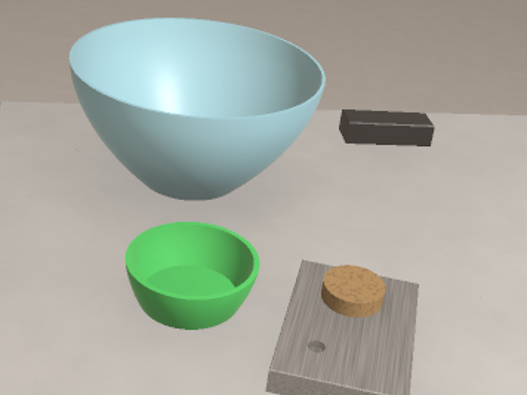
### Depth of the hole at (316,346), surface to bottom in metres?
0.003

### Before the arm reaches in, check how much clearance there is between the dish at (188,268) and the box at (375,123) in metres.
0.162

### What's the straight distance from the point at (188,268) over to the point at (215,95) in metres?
0.145

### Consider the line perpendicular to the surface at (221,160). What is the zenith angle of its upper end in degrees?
64

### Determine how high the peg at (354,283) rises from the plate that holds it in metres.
0.008

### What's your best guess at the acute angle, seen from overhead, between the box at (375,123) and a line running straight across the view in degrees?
8

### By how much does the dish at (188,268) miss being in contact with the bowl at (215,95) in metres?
0.030

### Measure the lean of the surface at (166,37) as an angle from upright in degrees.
14

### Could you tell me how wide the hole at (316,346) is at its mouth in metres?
0.008

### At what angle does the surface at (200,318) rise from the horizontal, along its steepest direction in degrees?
70

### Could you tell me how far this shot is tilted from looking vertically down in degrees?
59

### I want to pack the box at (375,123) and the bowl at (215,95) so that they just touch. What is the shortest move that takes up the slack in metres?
0.059

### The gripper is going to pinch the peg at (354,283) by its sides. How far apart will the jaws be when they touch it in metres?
0.029

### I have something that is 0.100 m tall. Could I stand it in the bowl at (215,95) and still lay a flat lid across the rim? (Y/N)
N

